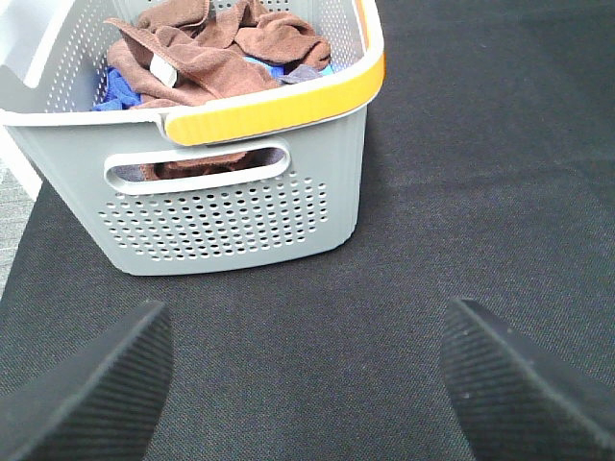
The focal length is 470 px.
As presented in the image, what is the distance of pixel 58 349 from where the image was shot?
1.284 ft

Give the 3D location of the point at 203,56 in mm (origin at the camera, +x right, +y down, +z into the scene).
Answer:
(-93, -140, 433)

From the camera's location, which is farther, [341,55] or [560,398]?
[341,55]

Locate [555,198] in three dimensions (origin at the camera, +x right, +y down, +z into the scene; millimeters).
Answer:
(241, -11, 461)

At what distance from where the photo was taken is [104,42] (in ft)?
1.702

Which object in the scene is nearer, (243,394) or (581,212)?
(243,394)

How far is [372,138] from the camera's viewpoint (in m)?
0.533

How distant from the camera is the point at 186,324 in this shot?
0.399 meters

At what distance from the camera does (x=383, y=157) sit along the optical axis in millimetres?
513

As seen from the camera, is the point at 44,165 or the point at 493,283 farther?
the point at 493,283

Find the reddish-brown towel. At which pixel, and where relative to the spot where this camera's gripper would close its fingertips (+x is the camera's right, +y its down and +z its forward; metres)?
[207, 53], offset (-0.090, -0.175, 0.316)

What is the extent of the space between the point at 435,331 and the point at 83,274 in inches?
12.44

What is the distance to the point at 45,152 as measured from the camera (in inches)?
11.64

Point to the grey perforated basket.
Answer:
(231,206)

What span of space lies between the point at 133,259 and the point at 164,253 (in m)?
0.030

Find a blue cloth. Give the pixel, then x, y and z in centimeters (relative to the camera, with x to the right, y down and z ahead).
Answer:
(115,86), at (-19.5, -12.6, 49.0)

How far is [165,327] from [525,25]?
2.307ft

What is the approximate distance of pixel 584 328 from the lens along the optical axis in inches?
14.74

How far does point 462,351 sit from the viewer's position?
10.8cm

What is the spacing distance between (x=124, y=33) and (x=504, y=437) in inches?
18.09
